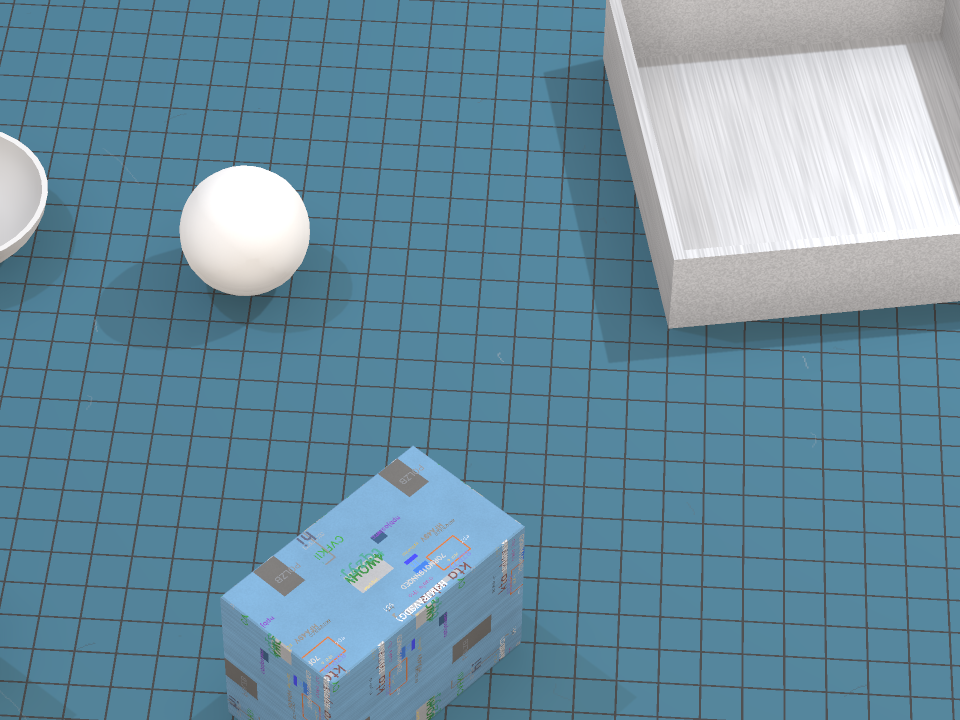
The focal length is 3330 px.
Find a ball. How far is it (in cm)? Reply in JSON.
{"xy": [244, 230], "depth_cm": 167.5}
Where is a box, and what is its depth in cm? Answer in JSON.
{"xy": [378, 604], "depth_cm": 147.7}
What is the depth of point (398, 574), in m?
1.489
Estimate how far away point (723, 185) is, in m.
1.778
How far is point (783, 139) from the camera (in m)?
1.803
